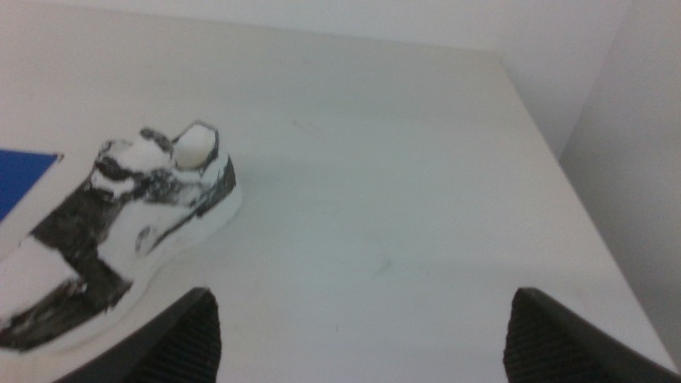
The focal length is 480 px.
Measured from the camera, point (164, 284) is 0.281 metres away.
Between the shoe at (117, 239) and the mat at (19, 175), the one closer to the camera is the shoe.
Of point (40, 311) and point (187, 235), the one farther from the camera is point (187, 235).
In camera coordinates, point (614, 145) has a depth of 0.590 metres.
From the camera's viewpoint, the closer of point (598, 325) and point (97, 103) is point (598, 325).
Seen from the camera, point (512, 239) lies at a depth of 0.346 metres.
